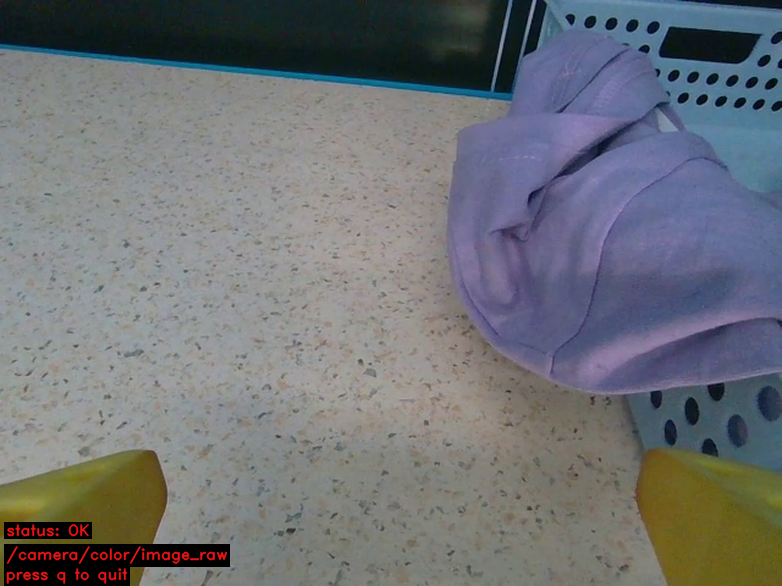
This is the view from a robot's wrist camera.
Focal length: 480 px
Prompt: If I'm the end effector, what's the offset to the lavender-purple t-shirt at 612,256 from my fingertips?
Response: 7 cm to the right, 2 cm up, 7 cm forward

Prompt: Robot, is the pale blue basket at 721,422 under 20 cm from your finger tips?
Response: yes

